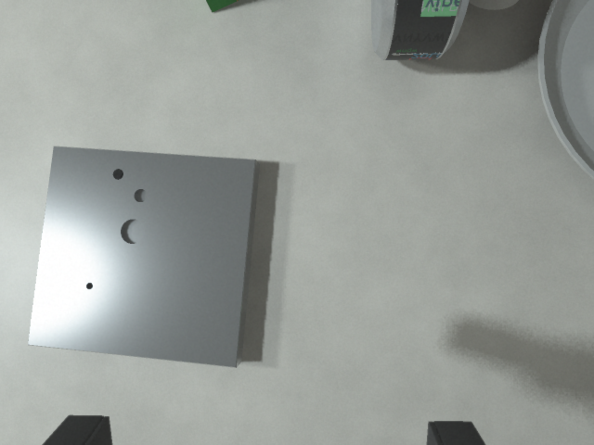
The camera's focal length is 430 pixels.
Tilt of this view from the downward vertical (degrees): 6 degrees
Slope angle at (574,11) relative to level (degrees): 26 degrees
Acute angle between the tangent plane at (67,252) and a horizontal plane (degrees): 0 degrees
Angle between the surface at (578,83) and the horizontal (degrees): 0 degrees
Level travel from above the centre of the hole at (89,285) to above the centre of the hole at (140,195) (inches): 2 inches
